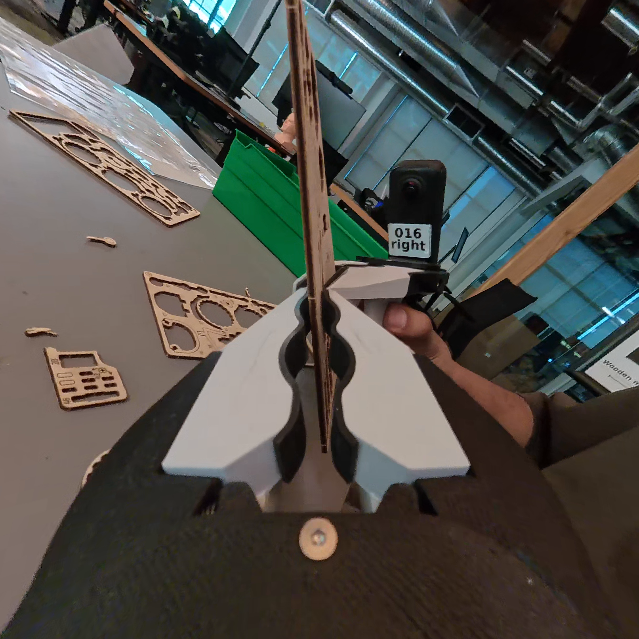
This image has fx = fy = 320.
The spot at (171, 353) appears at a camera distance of 213 mm.
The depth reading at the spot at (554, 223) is 2354 mm.
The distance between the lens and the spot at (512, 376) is 3949 mm.
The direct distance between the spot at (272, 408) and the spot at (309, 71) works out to 111 mm.
